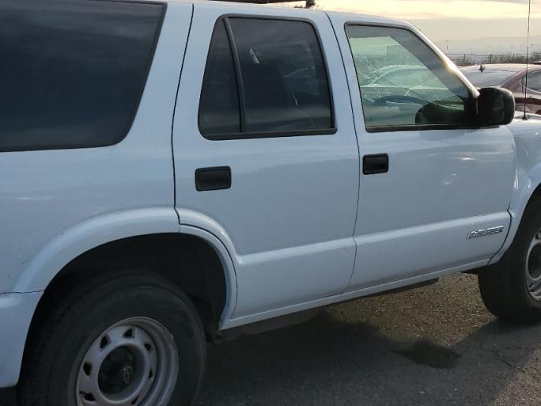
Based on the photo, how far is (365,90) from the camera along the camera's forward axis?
3957mm

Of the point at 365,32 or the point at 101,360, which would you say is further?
the point at 365,32

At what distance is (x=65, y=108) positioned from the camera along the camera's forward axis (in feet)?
9.49

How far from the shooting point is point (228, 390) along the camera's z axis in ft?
13.3

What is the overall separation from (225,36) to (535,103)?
1016cm

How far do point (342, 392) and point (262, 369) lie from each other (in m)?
0.48

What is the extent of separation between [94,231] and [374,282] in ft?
5.51

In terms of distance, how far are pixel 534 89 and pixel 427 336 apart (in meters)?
8.91

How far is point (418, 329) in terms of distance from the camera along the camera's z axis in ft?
16.7

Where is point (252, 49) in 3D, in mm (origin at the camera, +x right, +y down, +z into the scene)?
(-80, -664, 3543)

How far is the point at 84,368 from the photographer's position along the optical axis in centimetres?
301

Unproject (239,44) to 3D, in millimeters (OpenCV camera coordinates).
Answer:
(-137, -676, 3494)

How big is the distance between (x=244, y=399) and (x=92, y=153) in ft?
5.33

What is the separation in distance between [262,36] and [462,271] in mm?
1879

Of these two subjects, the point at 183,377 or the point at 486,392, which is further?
the point at 486,392

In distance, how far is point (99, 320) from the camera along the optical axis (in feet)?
9.60

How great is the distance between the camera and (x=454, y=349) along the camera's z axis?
188 inches

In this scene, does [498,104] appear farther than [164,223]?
Yes

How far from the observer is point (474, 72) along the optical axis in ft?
40.3

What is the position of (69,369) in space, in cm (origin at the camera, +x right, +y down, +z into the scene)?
(-73, 60, 287)

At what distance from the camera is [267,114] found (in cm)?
353
